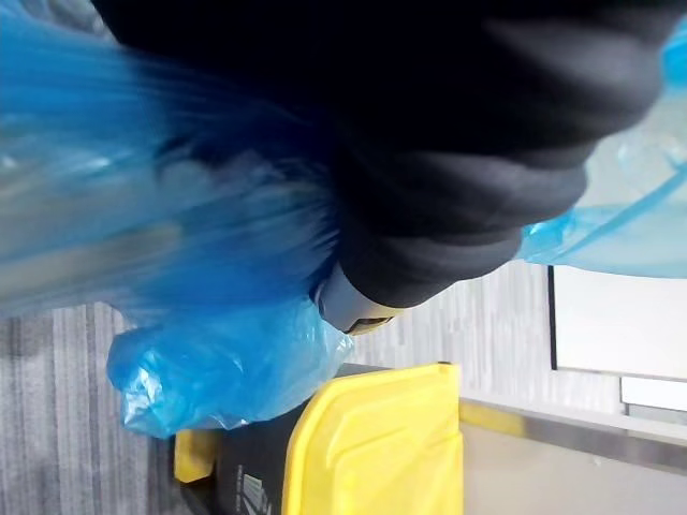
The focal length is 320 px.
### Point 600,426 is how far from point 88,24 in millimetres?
about 573 mm

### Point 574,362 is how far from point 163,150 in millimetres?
about 2265 mm

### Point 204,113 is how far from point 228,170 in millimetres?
about 12 mm

